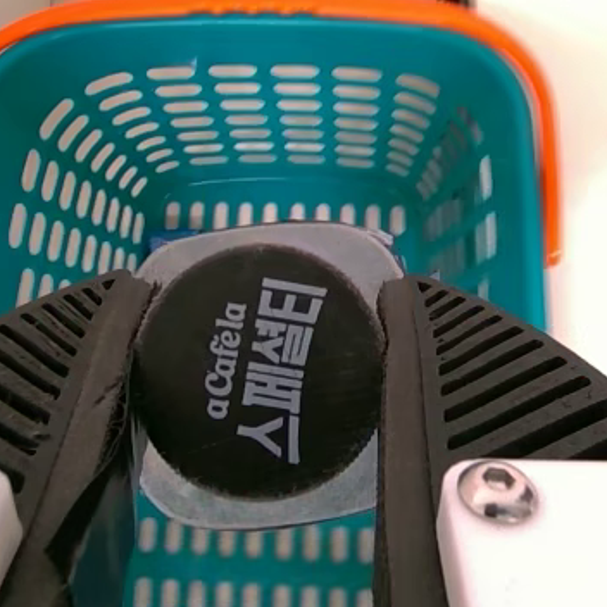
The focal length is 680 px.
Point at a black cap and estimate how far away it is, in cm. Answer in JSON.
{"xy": [256, 375], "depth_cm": 10.0}
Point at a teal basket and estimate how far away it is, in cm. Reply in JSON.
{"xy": [111, 137], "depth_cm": 40.5}
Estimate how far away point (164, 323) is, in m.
0.102
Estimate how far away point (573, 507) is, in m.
0.064
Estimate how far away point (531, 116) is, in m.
0.292
